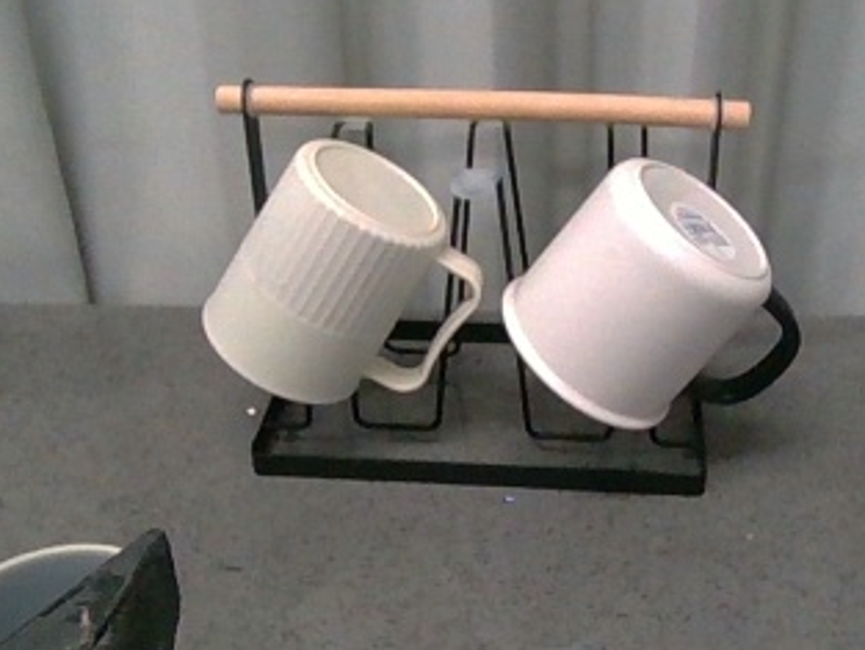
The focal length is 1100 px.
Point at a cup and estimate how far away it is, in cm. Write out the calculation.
Position in the image: (656, 272)
Opposite edges: (575, 406), (742, 221)
Apparent span = √((742 - 575)² + (406 - 221)²) = 249 px
Physical span ≈ 11.0 cm
Depth = focal length · physical span / apparent span = 1100 · 11.0 / 249 = 48.6 cm
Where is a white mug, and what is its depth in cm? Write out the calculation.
Position in the image: (346, 236)
Opposite edges: (276, 394), (417, 183)
Apparent span = √((417 - 276)² + (394 - 183)²) = 254 px
Physical span ≈ 11.5 cm
Depth = focal length · physical span / apparent span = 1100 · 11.5 / 254 = 49.8 cm
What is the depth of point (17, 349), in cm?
65.3
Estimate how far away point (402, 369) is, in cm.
52.7
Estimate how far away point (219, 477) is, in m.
0.551
